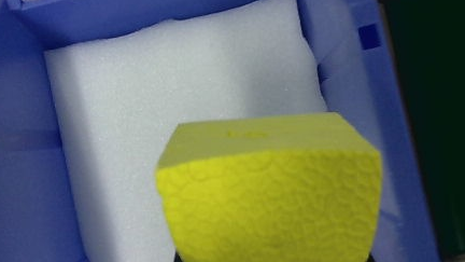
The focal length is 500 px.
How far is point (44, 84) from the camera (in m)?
0.318
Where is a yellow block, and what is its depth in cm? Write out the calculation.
Pixel: (269, 197)
Opposite edges: (170, 231), (374, 231)
Size in the image = 374 − 170 = 204 px
Physical size ≈ 5.4 cm
Depth = focal length × physical size ÷ size in the image = 500 × 5.4 ÷ 204 = 13.2 cm
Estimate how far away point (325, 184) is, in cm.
12.8
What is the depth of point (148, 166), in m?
0.316
